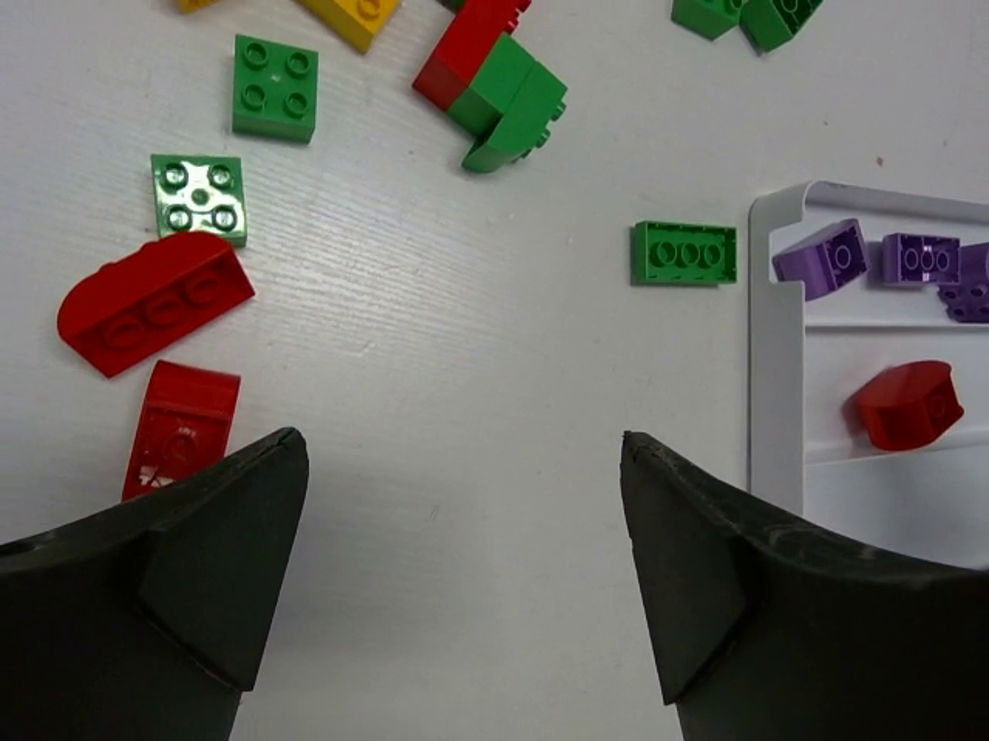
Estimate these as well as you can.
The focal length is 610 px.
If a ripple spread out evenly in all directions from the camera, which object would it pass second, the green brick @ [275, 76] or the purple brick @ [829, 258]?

the purple brick

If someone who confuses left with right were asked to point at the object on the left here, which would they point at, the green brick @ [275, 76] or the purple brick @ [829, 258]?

the purple brick

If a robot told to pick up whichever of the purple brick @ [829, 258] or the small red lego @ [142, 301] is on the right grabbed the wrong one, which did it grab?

the small red lego

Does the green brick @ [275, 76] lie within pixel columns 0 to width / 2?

yes

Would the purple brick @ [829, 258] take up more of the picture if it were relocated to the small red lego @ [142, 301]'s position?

yes

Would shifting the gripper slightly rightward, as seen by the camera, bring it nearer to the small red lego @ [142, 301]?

no

